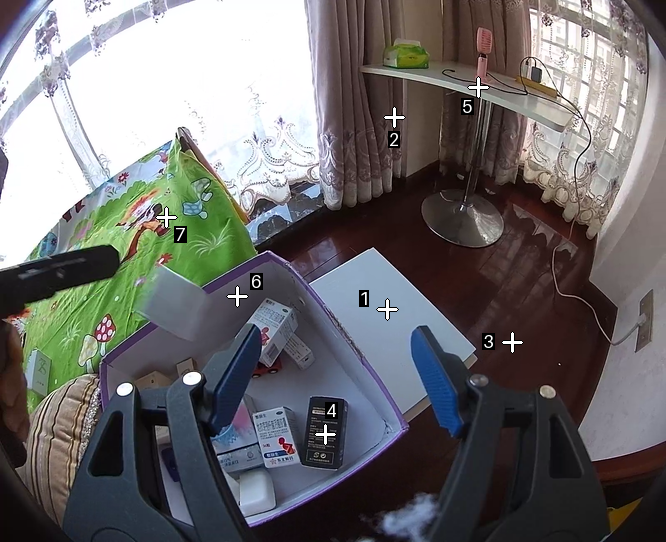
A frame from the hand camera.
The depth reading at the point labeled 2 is 39 inches.
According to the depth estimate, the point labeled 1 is 14 inches from the camera.
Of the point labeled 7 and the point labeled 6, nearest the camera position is the point labeled 6.
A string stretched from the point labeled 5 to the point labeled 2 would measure 21 inches.
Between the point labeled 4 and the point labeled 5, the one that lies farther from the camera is the point labeled 5.
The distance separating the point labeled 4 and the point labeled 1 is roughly 8 inches.
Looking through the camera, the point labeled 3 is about 29 inches away.
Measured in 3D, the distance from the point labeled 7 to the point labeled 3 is 43 inches.
